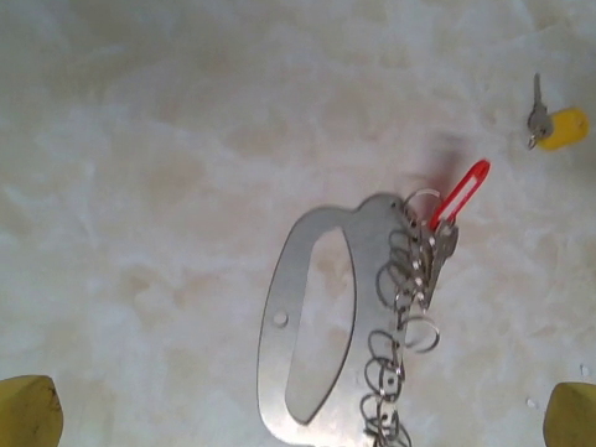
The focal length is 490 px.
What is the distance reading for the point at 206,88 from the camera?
9.41 inches

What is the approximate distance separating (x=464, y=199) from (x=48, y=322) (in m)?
0.22

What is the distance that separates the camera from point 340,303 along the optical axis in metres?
0.26

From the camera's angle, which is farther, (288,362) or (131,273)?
(288,362)

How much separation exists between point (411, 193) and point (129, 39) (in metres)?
0.17

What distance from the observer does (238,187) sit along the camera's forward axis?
24.4 cm

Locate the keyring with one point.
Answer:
(310, 321)

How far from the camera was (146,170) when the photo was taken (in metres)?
0.23

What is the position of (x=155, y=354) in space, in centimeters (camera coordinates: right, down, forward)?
(-6.7, 6.2, 22.8)

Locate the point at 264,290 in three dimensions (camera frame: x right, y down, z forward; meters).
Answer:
(-0.017, 0.034, 0.248)

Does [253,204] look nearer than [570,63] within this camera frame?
Yes

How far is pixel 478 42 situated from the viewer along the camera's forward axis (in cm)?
30.1

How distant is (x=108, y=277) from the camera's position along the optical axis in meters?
0.22

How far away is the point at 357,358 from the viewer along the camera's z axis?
266 millimetres

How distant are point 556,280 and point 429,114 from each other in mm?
143

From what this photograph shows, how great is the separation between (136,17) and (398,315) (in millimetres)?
204

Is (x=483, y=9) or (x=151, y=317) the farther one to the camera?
(x=483, y=9)

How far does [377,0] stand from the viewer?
275 mm
